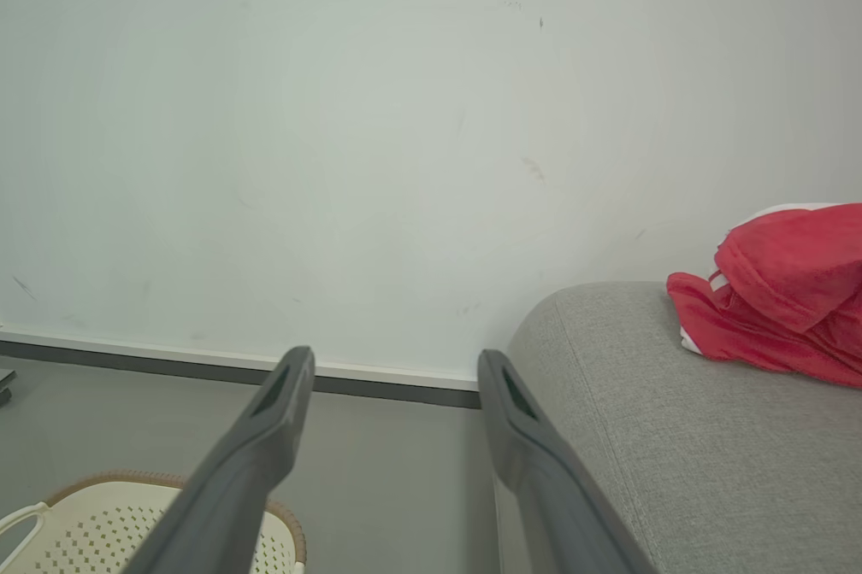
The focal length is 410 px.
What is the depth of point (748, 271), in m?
0.279
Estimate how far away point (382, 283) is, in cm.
67.0
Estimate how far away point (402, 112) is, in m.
0.535
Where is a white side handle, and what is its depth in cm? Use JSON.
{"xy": [35, 511], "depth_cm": 40.4}
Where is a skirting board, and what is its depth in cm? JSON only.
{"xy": [357, 380], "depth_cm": 77.9}
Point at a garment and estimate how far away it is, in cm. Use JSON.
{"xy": [825, 307], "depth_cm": 25.2}
